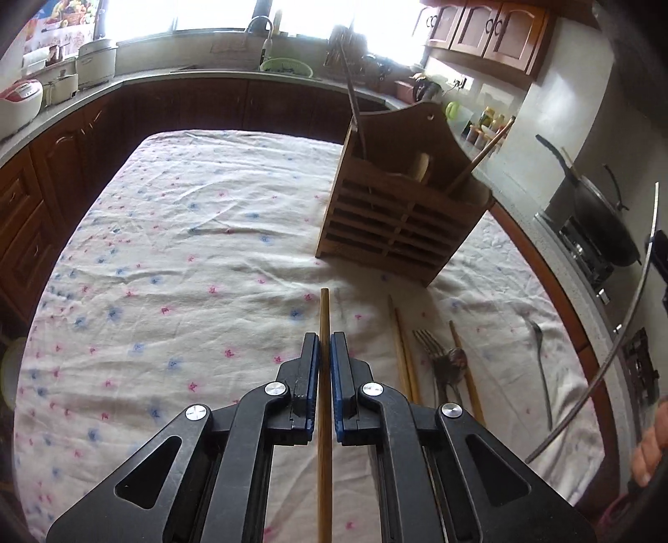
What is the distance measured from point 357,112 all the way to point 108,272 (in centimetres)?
28.6

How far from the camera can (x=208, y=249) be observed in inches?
9.58

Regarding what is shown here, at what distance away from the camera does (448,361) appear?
210 millimetres

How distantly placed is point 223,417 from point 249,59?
1.848m

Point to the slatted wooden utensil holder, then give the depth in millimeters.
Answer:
(397, 217), 231 millimeters

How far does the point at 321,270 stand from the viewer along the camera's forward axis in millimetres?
261

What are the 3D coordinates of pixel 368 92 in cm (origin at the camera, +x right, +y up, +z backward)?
(26.3, 102.8, -117.7)

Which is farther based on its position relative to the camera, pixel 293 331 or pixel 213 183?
pixel 213 183

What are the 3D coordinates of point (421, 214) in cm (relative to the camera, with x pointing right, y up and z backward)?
(9.2, 5.6, -22.3)

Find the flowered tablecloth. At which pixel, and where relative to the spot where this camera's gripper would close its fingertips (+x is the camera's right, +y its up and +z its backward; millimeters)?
[188, 259], offset (-130, 49, -98)

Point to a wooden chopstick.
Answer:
(487, 147)

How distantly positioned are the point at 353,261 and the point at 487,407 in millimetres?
219

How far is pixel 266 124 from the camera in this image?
1.155 meters

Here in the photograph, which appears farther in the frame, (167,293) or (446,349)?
(446,349)

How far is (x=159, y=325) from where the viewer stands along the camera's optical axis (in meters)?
0.178

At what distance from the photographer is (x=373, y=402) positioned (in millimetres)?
77

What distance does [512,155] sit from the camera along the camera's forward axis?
2.448 ft

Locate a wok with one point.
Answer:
(601,221)

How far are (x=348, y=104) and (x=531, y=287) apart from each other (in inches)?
47.43

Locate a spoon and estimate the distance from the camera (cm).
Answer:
(456, 362), 20.8 cm

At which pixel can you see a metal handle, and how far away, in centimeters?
(354,104), 20.1 centimeters

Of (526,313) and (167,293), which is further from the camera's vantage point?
(526,313)

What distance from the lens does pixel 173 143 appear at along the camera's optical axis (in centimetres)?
38.3
